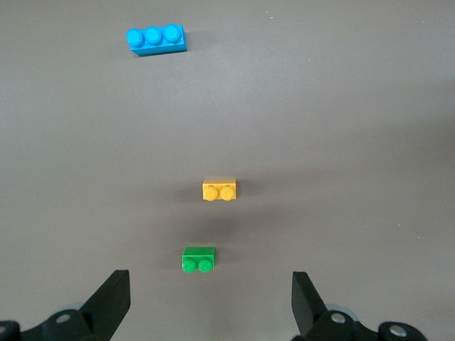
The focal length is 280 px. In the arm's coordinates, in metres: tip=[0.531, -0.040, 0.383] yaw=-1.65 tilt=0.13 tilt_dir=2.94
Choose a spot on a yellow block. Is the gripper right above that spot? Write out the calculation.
Yellow block: pixel (223, 188)
Going straight down, the gripper lands at: (227, 163)
Error right in the image ≈ -0.007 m
Error up in the image ≈ -0.039 m
Image right, in the arm's axes = (cos(yaw), sin(yaw)) = (cos(-1.65), sin(-1.65)) = (-0.079, -0.997)
Image up, in the arm's axes = (-sin(yaw), cos(yaw)) = (0.997, -0.079)
Move = error right × image right + error up × image up = -0.007 × (-0.079, -0.997) + (-0.039) × (0.997, -0.079) = (-0.038, 0.010) m
Goal = tip + move = (0.531, -0.040) + (-0.038, 0.010) = (0.493, -0.030) m
Length of the move = √((-0.038)² + 0.010²) = 0.039 m
Lined up (within 0.02 m)? 0.039 ≥ 0.02, so no
